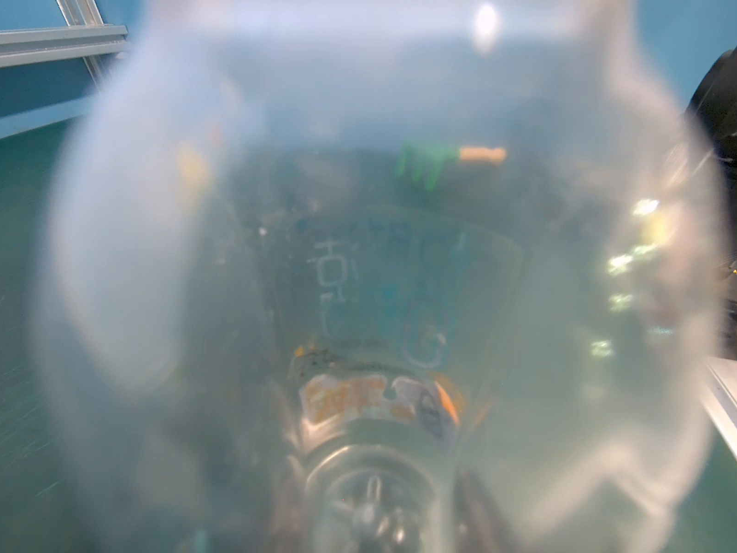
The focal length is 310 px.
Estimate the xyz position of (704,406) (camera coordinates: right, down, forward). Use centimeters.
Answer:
(18.5, 6.7, 15.6)

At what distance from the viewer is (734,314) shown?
0.190m

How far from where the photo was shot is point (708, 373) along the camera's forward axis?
170 millimetres

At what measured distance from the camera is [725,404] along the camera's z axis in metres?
0.155

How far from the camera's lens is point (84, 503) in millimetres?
120

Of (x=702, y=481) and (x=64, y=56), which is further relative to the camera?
(x=64, y=56)

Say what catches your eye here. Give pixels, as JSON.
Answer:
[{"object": "small clear round plastic bottle", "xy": [377, 287]}]

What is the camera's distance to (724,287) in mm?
204

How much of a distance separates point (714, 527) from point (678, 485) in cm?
1.6

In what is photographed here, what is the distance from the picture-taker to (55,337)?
176 millimetres

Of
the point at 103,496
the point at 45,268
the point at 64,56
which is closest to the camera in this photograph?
the point at 103,496

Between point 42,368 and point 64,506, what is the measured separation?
0.075 metres

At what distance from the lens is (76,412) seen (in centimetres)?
14.5

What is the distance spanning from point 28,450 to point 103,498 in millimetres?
42

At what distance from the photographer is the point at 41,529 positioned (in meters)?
0.113

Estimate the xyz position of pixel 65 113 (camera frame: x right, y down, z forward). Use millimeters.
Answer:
(-432, -219, 479)

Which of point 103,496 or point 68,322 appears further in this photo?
point 68,322

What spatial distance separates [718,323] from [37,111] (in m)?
0.761
